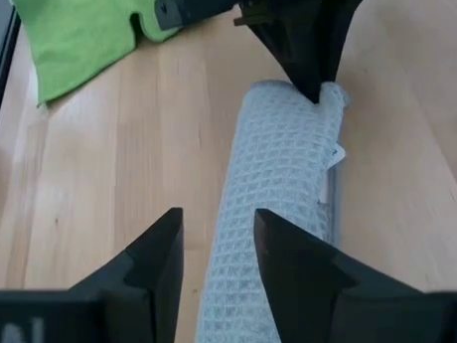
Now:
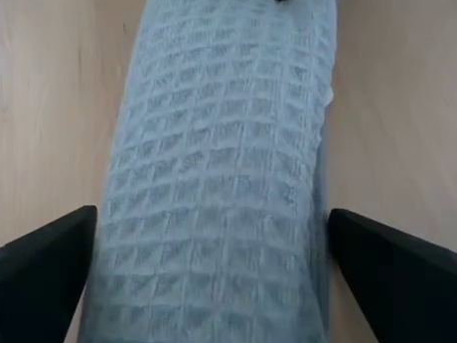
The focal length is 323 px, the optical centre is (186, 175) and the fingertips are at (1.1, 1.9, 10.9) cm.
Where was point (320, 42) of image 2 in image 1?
[329, 130]
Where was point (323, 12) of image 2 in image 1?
[332, 114]
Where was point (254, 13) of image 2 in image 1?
[297, 115]
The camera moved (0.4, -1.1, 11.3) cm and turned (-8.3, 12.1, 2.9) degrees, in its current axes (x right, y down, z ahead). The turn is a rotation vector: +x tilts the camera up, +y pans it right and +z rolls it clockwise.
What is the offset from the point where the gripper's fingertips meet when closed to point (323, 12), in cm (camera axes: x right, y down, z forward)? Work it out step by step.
In image 1: (332, 114)
Lens distortion: small
With the camera's turn undone = (332, 114) rotated by (8.3, -12.1, -2.9) degrees = (256, 64)
Disparity in x = 256 − 323 = -67 px
Pixels from centre = 256 − 186 = 70 px
Depth = (focal length × move right − pixels from centre × move ahead) / disparity = (323 × 0.4 − 70 × 11.3) / (-67) = (129.2 − 791) / (-67) = -661.8 / (-67) = 9.9 cm
Right of the camera = (x − centre x) × depth / focal length = (323 − 186) × 9.9 / 323 = 4.2 cm
Down from the camera = (y − centre y) × depth / focal length = (12 − 175) × 9.9 / 323 = -5.0 cm
From the fingertips = (right, down, depth) − fingertips = (4.2, -5.0, 9.9) − (1.1, 1.9, 10.9) = (3.1, -6.9, -1.0) cm
Would closing now pinch that exact spot? no
